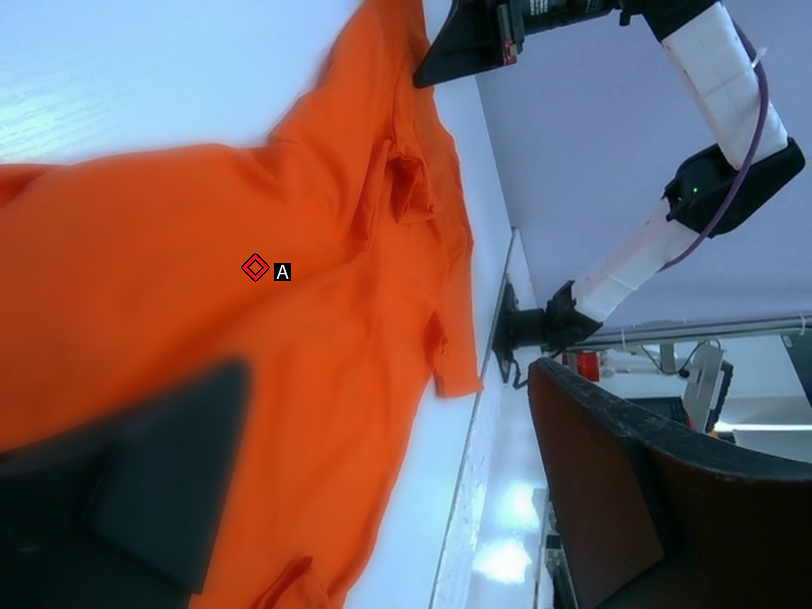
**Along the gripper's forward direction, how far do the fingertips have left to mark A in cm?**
about 9.9 centimeters

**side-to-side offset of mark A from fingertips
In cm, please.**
left: 7.4 centimeters

